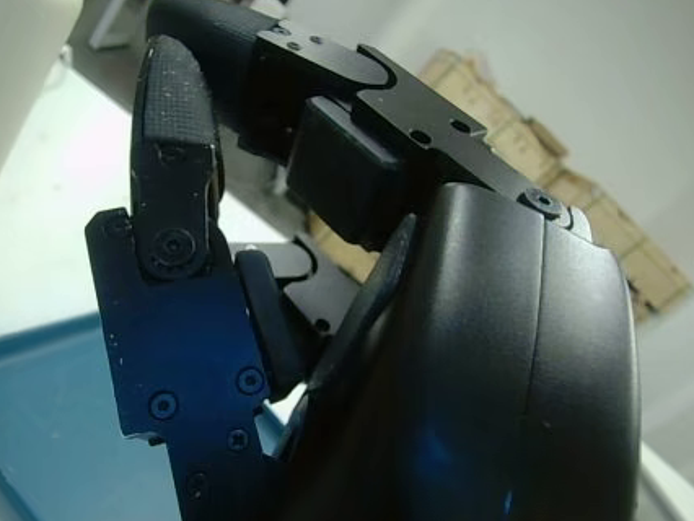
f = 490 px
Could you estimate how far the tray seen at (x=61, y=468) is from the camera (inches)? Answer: 7.9 inches
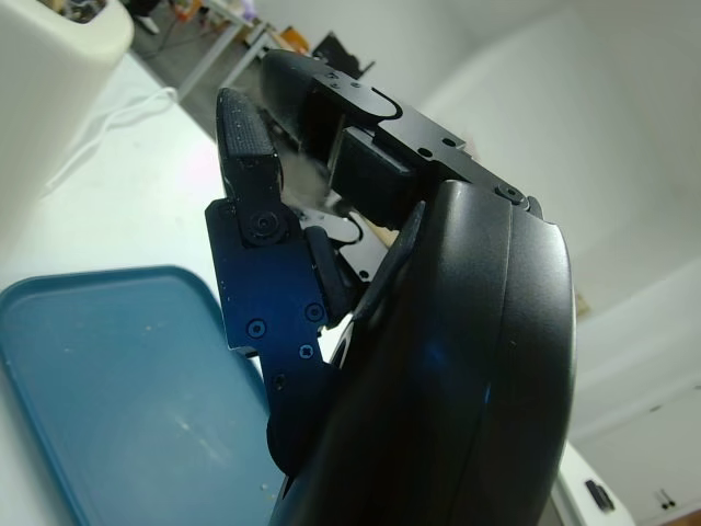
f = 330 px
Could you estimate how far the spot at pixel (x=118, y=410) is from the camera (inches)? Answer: 8.4 inches
